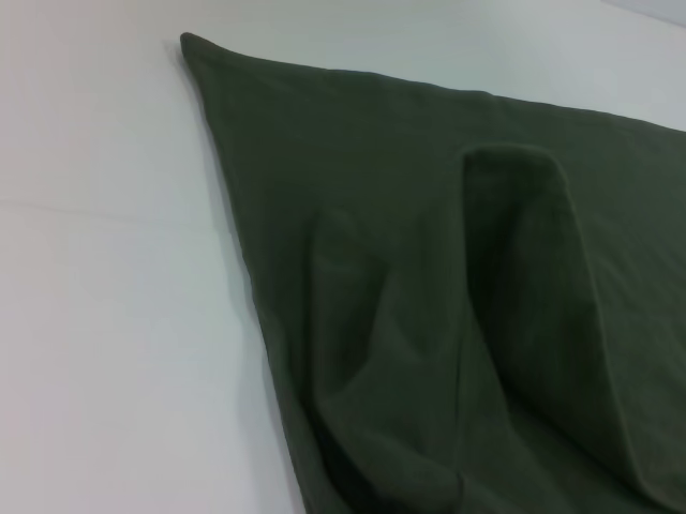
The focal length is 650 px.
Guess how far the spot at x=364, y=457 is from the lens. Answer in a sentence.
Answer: The range from the camera to the spot at x=364, y=457 is 0.220m.
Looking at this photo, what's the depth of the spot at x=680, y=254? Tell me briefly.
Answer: The camera depth at the spot at x=680, y=254 is 0.426m.
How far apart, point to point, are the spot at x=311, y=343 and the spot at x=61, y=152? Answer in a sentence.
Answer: Measured in 3D, the distance from the spot at x=311, y=343 to the spot at x=61, y=152 is 0.151m.
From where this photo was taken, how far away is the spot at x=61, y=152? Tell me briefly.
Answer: The camera depth at the spot at x=61, y=152 is 0.309m.
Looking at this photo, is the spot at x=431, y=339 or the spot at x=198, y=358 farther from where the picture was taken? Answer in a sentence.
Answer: Of the spot at x=431, y=339 and the spot at x=198, y=358, the more remote from the camera is the spot at x=431, y=339.
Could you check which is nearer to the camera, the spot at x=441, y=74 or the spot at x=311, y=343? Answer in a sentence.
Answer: Of the spot at x=441, y=74 and the spot at x=311, y=343, the one in front from the camera's view is the spot at x=311, y=343.
